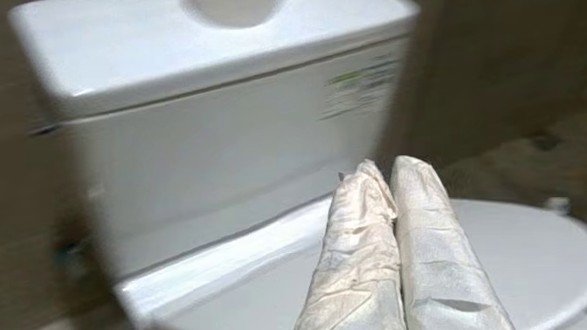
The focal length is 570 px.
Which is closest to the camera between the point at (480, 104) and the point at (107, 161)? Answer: point at (107, 161)
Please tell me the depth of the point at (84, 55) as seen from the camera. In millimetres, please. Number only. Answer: 574
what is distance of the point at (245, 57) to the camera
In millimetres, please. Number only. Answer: 601
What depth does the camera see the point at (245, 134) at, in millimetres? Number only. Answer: 677
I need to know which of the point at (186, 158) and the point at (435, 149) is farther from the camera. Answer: point at (435, 149)
